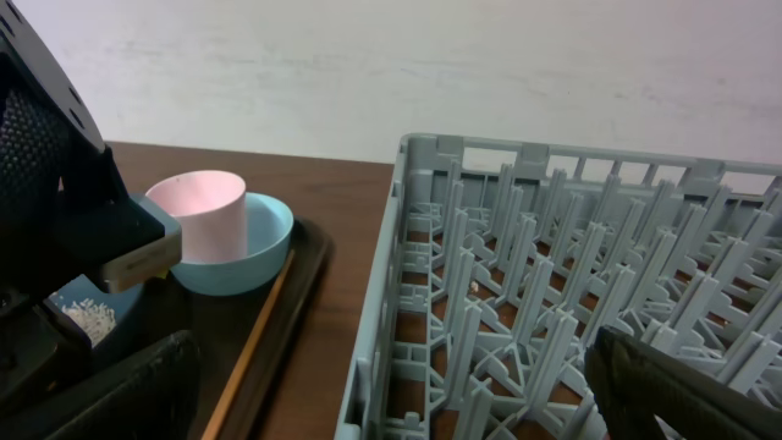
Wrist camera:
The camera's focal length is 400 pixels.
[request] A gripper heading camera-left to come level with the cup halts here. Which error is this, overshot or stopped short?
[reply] stopped short
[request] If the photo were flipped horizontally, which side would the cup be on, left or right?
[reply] right
